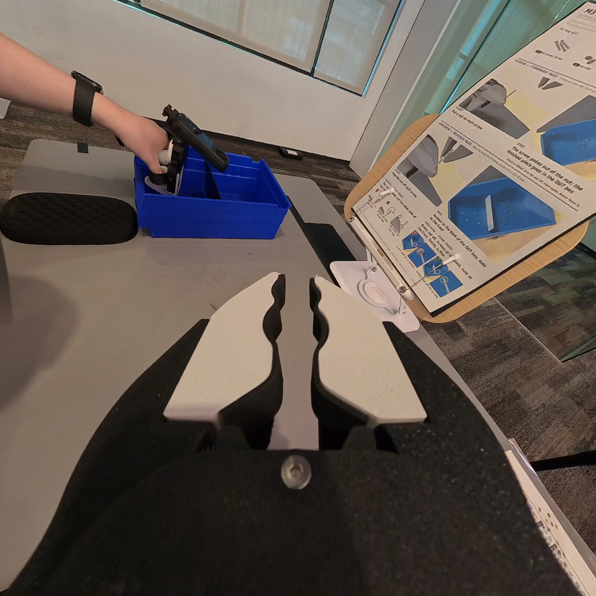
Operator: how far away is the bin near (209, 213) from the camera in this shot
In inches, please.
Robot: approx. 19.3 inches
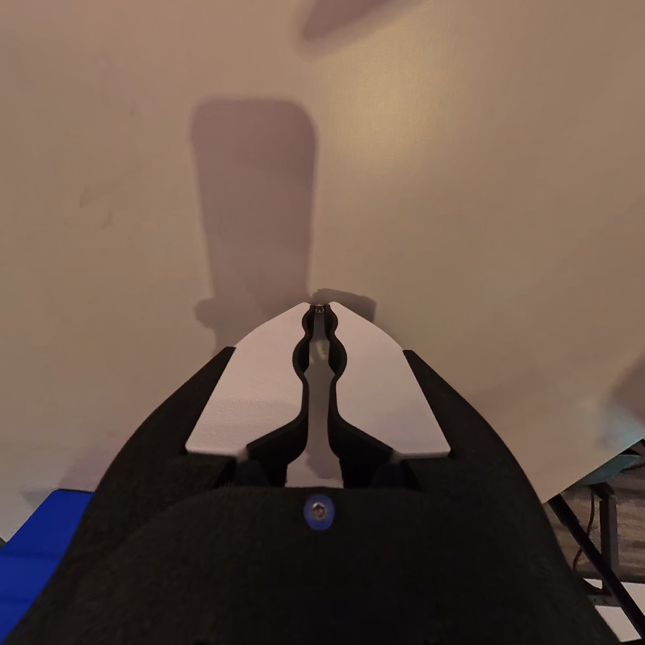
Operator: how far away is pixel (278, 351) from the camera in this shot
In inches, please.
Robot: approx. 3.7 inches
